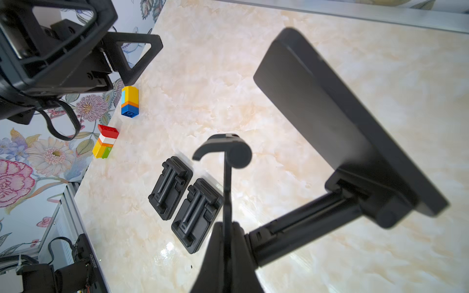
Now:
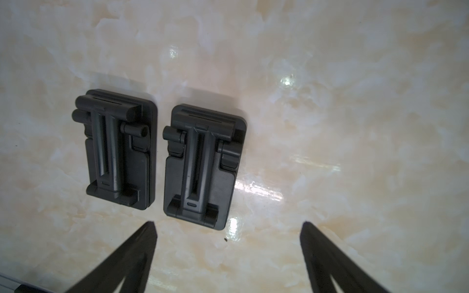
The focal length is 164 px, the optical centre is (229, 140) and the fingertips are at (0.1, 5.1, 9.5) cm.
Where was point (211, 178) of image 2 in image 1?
[198, 219]
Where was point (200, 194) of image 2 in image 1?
[189, 224]
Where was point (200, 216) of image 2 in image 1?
[184, 236]
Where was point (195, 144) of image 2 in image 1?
[197, 198]
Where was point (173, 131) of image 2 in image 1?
[192, 188]
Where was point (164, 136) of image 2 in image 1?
[188, 189]
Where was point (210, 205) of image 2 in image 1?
[191, 234]
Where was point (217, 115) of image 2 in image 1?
[212, 190]
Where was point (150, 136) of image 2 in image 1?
[183, 185]
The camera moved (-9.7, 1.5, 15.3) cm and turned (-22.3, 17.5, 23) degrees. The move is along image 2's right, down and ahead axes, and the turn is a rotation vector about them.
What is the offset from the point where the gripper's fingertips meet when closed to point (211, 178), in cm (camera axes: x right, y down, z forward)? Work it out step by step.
Match in image 1: (198, 219)
Lens distortion: small, but non-square pixels can throw off triangulation
Depth by eye ≈ 15.1 cm
Right of the camera ≈ -1.6 cm
Down from the camera ≈ 3.2 cm
Offset = (right, down, depth) - fingertips = (-1.6, 3.2, 15.1) - (0.1, 5.1, 9.5) = (-1.7, -1.9, 5.6) cm
Between the fingers? no
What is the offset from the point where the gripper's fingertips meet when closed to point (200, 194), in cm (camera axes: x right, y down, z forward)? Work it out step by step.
Match in image 1: (189, 224)
Lens distortion: small, but non-square pixels can throw off triangulation
Depth by eye ≈ 14.7 cm
Right of the camera ≈ -2.5 cm
Down from the camera ≈ 4.5 cm
Offset = (right, down, depth) - fingertips = (-2.5, 4.5, 14.7) - (0.1, 5.1, 9.5) = (-2.6, -0.6, 5.2) cm
Between the fingers? no
